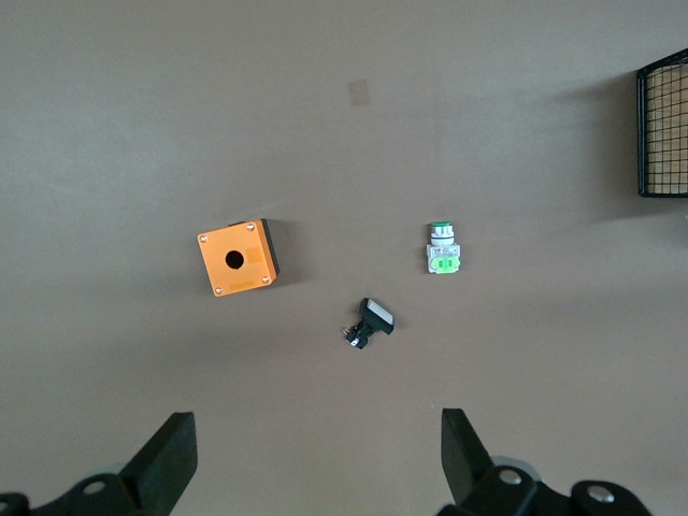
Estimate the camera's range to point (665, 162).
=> 52.1 centimetres
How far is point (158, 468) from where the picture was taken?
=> 12.1 centimetres
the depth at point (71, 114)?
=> 52.0 centimetres
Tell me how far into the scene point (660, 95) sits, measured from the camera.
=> 51.0 centimetres
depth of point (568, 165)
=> 53.0 centimetres
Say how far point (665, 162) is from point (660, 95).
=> 8.3 centimetres
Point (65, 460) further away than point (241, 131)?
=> yes
